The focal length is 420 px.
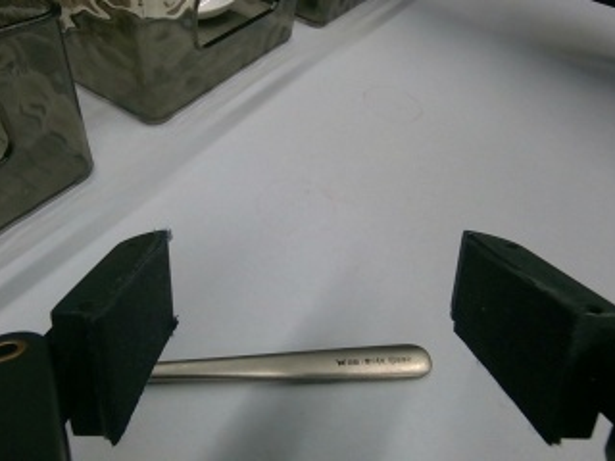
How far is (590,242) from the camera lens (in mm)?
232

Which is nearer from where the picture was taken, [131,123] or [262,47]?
[131,123]

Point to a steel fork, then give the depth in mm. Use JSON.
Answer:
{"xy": [293, 365], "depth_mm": 152}

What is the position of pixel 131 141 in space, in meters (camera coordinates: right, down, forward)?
(-0.093, -0.047, 0.214)

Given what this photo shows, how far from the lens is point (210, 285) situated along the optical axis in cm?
17.1

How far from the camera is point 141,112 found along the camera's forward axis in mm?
220

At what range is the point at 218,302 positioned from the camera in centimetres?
16.6

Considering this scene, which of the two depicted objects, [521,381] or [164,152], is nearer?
[521,381]

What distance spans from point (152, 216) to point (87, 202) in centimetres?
3.1

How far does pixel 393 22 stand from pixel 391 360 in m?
0.304

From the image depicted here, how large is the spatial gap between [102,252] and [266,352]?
8.1 centimetres

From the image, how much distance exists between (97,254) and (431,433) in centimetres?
14.7

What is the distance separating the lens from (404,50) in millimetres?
333

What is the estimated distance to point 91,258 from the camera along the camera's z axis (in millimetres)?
167

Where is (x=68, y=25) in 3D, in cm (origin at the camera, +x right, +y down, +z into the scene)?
(-12.3, -10.5, 20.4)

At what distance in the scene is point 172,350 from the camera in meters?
0.151

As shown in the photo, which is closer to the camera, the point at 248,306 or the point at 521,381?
the point at 521,381

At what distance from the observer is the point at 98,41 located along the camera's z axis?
0.658ft
